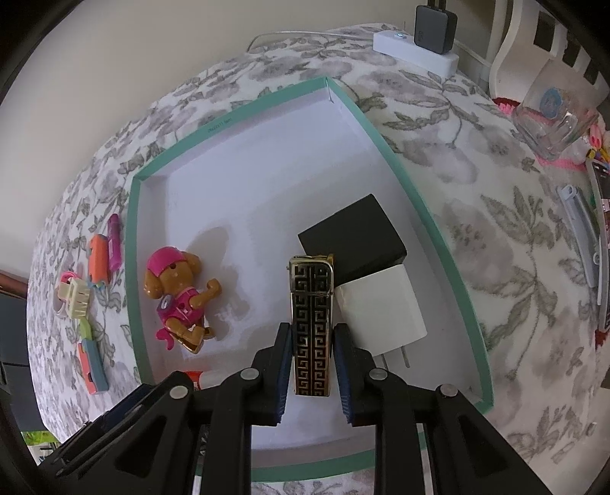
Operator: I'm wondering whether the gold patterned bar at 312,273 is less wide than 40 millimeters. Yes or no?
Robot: Yes
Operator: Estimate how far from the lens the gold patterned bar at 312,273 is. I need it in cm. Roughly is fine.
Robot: Approx. 11 centimeters
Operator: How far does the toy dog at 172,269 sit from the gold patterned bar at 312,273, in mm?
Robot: Approx. 105 millimeters
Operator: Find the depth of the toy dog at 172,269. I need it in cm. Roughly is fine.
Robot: Approx. 15 centimeters
